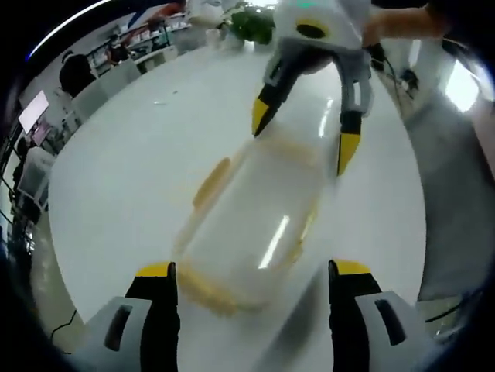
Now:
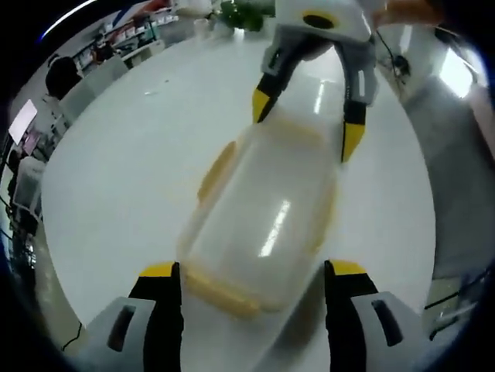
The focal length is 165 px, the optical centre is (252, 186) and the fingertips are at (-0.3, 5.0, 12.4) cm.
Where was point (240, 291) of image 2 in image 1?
[230, 293]
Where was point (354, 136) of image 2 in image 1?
[349, 146]
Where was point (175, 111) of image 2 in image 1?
[182, 122]
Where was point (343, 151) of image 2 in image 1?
[339, 164]
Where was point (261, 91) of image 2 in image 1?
[261, 101]
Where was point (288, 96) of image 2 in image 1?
[287, 110]
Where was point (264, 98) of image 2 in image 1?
[263, 107]
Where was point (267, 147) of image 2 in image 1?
[263, 162]
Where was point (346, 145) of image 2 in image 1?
[342, 157]
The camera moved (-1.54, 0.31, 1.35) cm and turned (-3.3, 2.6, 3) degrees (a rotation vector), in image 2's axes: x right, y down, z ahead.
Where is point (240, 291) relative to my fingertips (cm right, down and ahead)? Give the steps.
Match in image 1: (230, 293)
Lens distortion: too large to triangulate
Estimated depth ≈ 11.2 cm
Right of the camera ≈ -1.0 cm
Down from the camera ≈ 8.5 cm
Offset = (right, down, depth) − fingertips = (-1.0, 8.5, 11.2) − (-0.3, 5.0, 12.4) = (-0.7, 3.5, -1.2) cm
Is that point where the fingertips would close? no
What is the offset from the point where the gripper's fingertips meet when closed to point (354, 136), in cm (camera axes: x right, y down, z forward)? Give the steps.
Match in image 1: (349, 146)
Lens distortion: too large to triangulate
Estimated depth ≈ 13.8 cm
Right of the camera ≈ 10.4 cm
Down from the camera ≈ -5.1 cm
Offset = (right, down, depth) − fingertips = (10.4, -5.1, 13.8) − (-0.3, 5.0, 12.4) = (10.7, -10.1, 1.4) cm
Is that point where the fingertips would close? no
